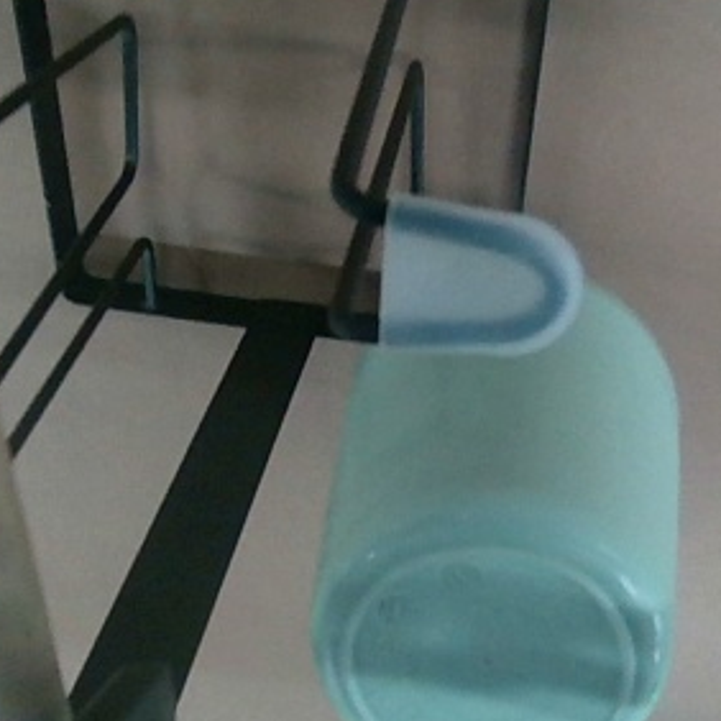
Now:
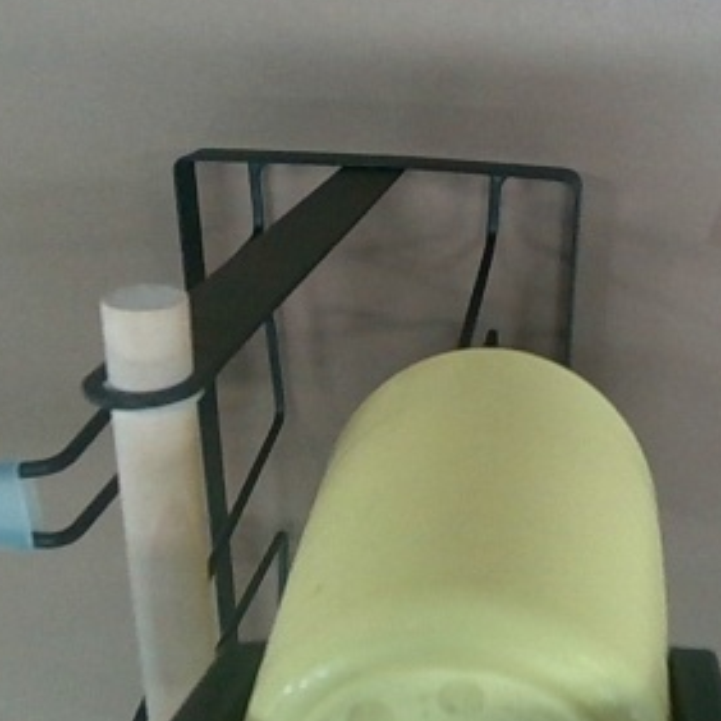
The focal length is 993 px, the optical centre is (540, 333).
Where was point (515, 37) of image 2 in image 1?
out of view
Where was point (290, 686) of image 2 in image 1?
moved
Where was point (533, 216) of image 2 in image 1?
out of view
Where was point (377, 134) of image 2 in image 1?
out of view
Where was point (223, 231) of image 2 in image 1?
out of view
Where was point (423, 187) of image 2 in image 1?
out of view
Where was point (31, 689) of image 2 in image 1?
out of view
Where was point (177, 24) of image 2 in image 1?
out of view
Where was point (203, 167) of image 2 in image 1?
out of view
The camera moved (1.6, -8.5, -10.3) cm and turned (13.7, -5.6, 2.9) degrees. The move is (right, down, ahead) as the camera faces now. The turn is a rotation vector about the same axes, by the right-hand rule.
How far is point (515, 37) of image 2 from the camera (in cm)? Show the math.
Match in image 1: out of view, so can't triangulate
Depth ≈ 30.4 cm
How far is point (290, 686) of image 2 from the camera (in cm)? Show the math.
Match in image 1: it moved, so can't triangulate
Depth ≈ 11.9 cm
